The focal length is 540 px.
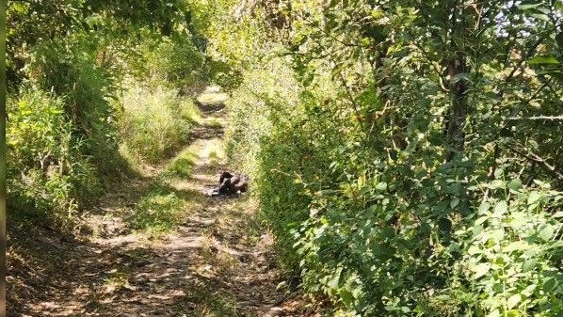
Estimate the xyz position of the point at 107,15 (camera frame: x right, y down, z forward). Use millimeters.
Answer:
(-1349, -1110, 4272)

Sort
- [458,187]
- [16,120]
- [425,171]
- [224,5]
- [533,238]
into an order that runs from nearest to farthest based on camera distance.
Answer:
[533,238], [458,187], [425,171], [16,120], [224,5]

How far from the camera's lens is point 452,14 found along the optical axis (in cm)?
351

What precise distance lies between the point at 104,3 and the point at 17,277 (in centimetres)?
338

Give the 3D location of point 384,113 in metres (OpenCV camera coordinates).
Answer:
(0.89, -0.39, 4.69)

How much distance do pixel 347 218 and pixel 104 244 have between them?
525 cm

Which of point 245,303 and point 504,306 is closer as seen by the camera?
point 504,306

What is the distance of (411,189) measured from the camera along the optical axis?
10.8ft

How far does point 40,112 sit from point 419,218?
22.9ft

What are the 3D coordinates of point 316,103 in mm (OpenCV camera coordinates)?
(418, -655, 6431)

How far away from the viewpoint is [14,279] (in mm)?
5788

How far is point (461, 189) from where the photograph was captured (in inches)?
115

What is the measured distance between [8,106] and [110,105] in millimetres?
4329

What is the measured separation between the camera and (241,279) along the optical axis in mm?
7061

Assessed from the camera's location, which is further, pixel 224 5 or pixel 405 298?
pixel 224 5

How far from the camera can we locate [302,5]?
6.69m

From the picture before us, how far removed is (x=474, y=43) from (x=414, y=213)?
3.55 feet

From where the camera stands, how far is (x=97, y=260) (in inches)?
282

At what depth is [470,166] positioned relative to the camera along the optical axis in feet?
8.74

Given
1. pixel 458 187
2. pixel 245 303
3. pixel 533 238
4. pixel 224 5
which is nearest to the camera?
pixel 533 238

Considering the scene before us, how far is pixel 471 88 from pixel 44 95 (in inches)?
319

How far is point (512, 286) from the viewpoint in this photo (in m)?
2.48

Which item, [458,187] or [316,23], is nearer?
[458,187]
